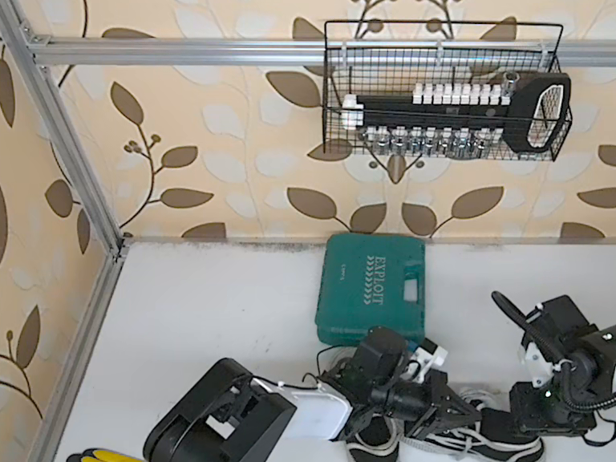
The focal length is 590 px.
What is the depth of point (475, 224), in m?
1.23
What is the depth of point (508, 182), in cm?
115.8
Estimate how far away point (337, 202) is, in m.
1.19
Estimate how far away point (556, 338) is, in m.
0.68
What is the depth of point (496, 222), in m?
1.23
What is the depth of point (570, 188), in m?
1.17
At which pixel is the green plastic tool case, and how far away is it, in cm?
(370, 282), 109.2 cm
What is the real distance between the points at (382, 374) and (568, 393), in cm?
23.7
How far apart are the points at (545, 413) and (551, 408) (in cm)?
1.8
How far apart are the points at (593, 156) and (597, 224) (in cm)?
18.1
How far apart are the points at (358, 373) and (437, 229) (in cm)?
55.4
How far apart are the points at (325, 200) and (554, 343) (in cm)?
62.5
